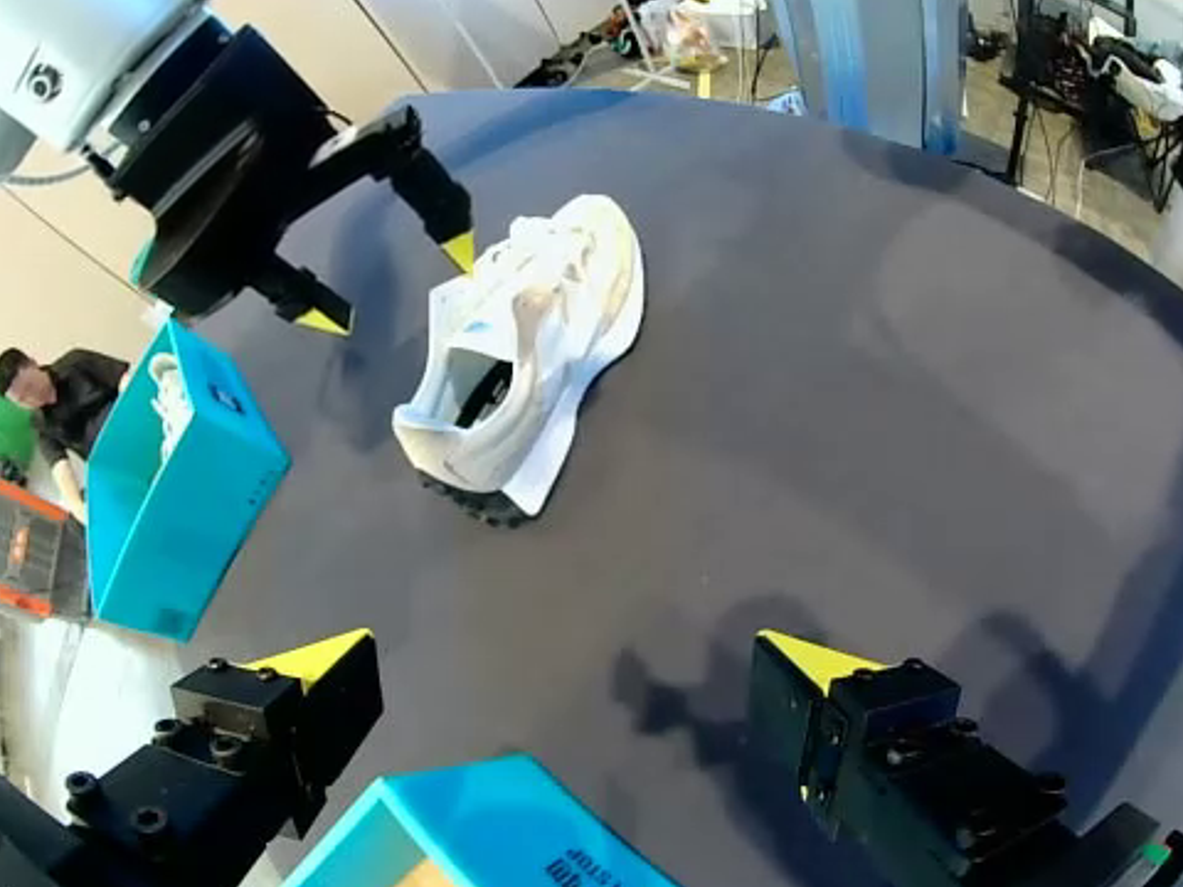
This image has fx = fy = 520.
Tell me how wide the sneaker at pixel x=526, y=346 is. Report lengths in meters.
0.137 m
